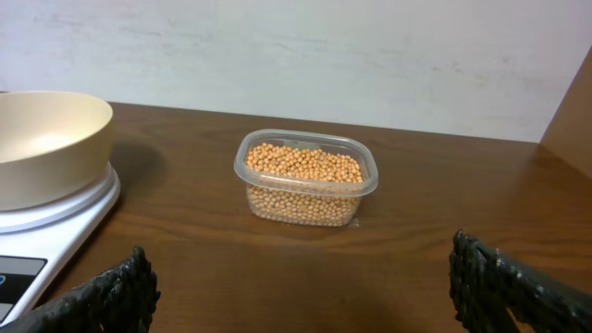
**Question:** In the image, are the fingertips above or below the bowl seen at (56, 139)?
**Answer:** below

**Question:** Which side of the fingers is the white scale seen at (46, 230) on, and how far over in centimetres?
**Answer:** left 22.9 cm

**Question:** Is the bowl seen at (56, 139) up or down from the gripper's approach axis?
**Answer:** down

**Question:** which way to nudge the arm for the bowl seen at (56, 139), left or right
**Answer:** left

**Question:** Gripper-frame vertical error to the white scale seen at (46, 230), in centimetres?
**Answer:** down 9.9 cm

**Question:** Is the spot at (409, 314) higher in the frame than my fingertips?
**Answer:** no

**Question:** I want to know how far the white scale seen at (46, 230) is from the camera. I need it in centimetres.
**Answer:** about 27.5 cm

